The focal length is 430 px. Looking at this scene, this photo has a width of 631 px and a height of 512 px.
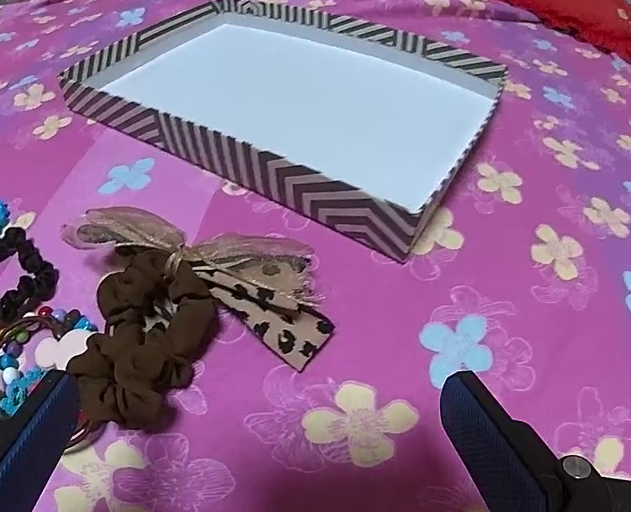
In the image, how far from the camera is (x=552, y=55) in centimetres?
46.4

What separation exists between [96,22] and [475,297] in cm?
61.8

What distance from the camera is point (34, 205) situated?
0.813 ft

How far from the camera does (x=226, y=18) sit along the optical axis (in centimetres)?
44.1

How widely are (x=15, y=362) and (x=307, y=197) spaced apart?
0.177 metres

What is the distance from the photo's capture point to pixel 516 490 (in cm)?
7.0

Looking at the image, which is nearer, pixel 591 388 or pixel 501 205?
pixel 591 388

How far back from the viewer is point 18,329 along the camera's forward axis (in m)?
0.175

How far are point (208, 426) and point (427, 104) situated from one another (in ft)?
0.966

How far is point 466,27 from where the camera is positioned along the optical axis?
489 millimetres

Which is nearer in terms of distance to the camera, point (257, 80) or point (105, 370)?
point (105, 370)

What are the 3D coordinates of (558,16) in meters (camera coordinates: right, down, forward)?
(0.426, -0.393, 0.554)

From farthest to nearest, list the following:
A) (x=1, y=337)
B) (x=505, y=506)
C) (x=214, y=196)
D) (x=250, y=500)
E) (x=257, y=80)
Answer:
(x=257, y=80), (x=214, y=196), (x=1, y=337), (x=250, y=500), (x=505, y=506)

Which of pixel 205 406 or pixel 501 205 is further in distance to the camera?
pixel 501 205

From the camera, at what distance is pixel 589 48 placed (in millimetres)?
510

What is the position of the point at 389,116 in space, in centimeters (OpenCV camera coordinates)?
(6.0, -10.7, 31.7)

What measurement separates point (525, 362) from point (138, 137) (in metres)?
0.293

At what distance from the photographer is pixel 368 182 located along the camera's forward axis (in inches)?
10.51

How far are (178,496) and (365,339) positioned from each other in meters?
0.107

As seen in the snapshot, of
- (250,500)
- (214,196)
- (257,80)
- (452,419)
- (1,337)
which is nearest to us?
(452,419)

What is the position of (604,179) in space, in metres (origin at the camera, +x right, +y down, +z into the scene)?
(0.239, -0.061, 0.289)

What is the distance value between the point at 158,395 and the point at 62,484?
2.52 inches

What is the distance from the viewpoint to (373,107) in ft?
1.066
